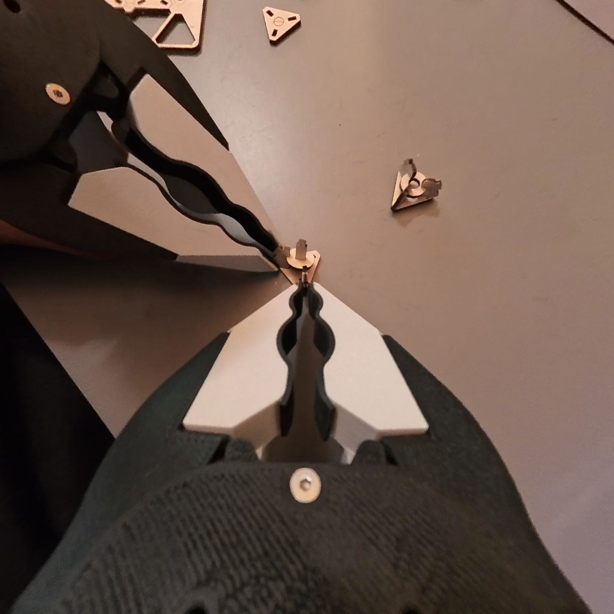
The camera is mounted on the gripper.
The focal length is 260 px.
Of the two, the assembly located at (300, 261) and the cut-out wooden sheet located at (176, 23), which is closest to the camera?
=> The assembly.
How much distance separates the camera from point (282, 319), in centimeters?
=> Around 10.2 centimeters.
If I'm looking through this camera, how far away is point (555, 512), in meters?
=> Around 0.151 meters.
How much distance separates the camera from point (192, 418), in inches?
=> Around 2.6 inches.
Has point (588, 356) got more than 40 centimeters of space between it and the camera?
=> No.
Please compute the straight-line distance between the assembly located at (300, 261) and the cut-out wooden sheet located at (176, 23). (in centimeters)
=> Around 21.4 centimeters.
